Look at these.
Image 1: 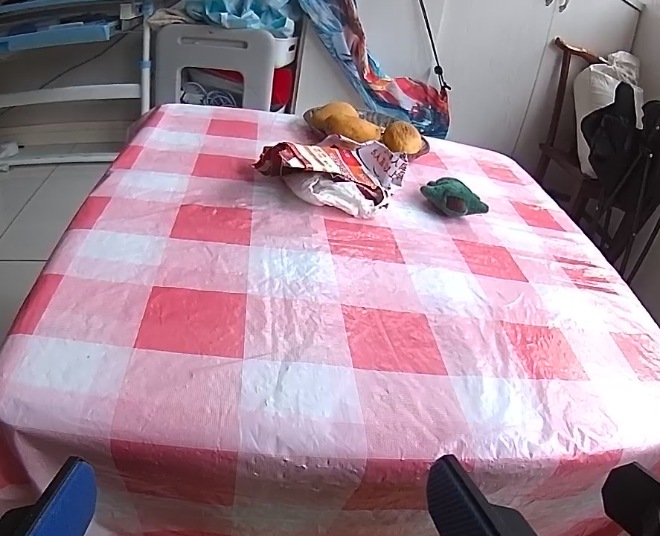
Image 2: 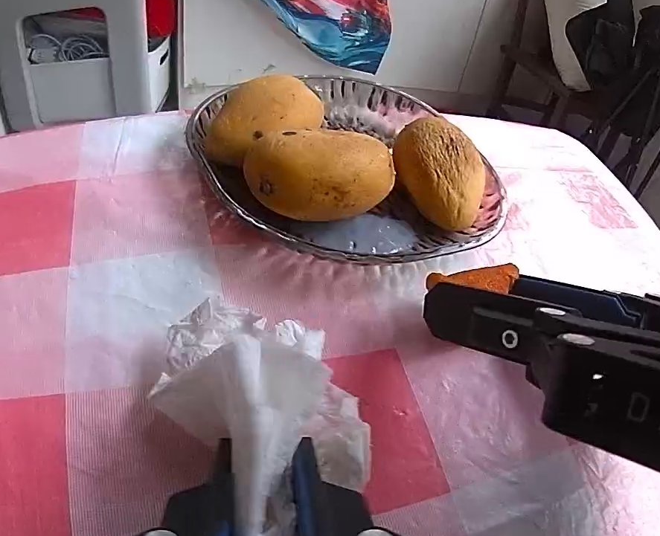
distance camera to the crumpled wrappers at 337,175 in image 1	37.6 cm.
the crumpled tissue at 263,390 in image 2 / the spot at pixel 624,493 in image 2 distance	14.5 cm.
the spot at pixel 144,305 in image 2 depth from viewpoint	14.8 cm.
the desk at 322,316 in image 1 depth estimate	26.4 cm.
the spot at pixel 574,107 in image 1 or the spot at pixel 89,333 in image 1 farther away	The spot at pixel 574,107 in image 1.
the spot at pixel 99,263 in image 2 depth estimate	15.6 cm.
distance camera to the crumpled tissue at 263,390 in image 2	10.7 cm.
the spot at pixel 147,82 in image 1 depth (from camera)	121.9 cm.
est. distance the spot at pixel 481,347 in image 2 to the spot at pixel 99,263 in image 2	13.6 cm.
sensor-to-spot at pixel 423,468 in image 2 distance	12.9 cm.
